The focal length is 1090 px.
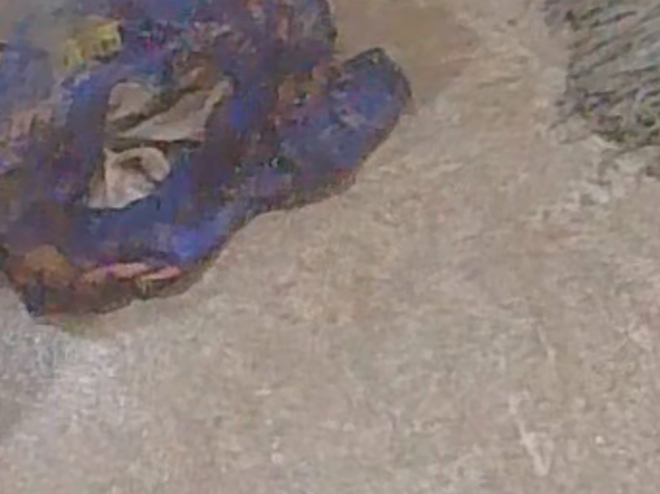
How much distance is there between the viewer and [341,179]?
650mm

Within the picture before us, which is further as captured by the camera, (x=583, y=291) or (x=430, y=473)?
(x=583, y=291)

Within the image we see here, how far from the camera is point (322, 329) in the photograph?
2.001ft

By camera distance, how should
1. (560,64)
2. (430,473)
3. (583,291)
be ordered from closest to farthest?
(430,473), (583,291), (560,64)

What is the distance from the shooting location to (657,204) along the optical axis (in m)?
0.659

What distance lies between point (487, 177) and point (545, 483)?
0.640 ft

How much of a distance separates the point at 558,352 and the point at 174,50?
0.928ft

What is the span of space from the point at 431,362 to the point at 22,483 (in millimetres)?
228

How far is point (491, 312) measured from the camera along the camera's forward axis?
61.9cm

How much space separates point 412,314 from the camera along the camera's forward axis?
0.619 meters

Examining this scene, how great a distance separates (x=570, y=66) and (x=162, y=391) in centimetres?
33.5

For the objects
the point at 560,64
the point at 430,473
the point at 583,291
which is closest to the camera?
the point at 430,473

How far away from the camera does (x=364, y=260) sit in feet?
2.088

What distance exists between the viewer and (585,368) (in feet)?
1.973

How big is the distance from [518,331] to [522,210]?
83 mm

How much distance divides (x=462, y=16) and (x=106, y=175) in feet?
0.902

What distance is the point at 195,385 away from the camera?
0.588m

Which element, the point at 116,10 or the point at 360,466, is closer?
the point at 360,466

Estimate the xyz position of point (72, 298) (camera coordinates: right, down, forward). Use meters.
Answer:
(-0.143, 0.029, 0.599)

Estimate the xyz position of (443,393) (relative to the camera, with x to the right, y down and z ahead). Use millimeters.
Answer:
(61, 79, 593)

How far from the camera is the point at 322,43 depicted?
679mm

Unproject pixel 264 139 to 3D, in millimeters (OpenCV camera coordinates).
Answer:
(-38, -62, 631)
